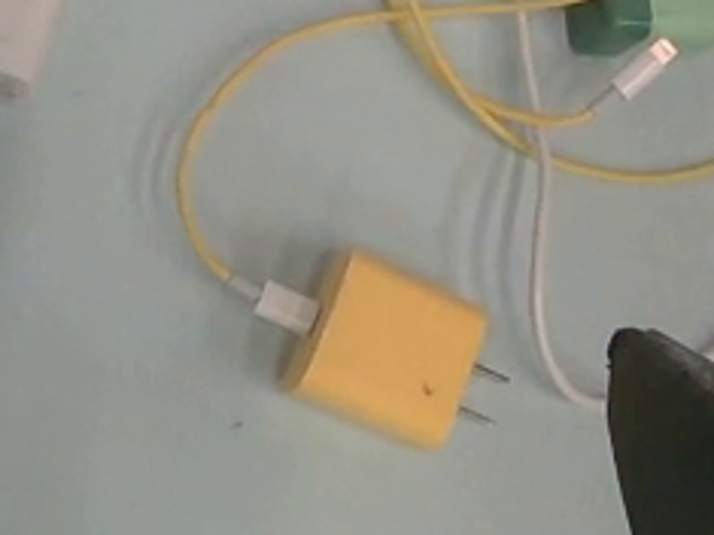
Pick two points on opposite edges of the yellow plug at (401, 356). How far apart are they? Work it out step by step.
Actual size ≈ 4.0 cm
Edges: (372, 428), (430, 288)
Apparent size = √((430 - 372)² + (428 - 288)²) = 152 px
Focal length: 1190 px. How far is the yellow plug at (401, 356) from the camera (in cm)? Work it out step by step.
Distance from the camera = focal length · actual size / apparent size = 1190 · 4.0 / 152 = 31.3 cm
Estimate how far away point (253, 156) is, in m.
0.339
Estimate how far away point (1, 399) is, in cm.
31.0
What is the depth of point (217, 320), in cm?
32.7
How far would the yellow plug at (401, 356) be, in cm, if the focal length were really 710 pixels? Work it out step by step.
Distance from the camera = focal length · actual size / apparent size = 710 · 4.0 / 152 = 18.7 cm
